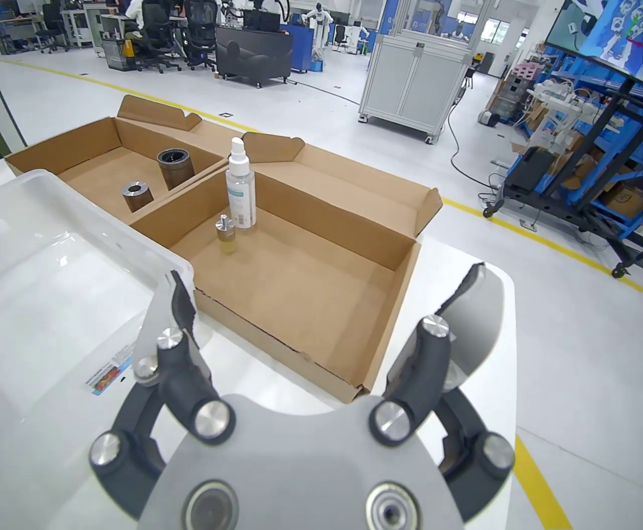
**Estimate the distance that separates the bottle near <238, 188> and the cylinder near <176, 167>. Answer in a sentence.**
The actual distance between the bottle near <238, 188> and the cylinder near <176, 167> is close to 135 millimeters.

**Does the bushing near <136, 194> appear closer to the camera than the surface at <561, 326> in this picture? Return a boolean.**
True

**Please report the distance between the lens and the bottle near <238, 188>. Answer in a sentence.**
The scene depth at the bottle near <238, 188> is 337 millimeters.

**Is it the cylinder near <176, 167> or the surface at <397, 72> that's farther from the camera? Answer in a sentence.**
Between the cylinder near <176, 167> and the surface at <397, 72>, the more distant from the lens is the surface at <397, 72>.

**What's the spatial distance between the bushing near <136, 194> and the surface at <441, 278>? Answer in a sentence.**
The bushing near <136, 194> and the surface at <441, 278> are 495 millimeters apart.

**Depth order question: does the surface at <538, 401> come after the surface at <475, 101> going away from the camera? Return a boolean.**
False

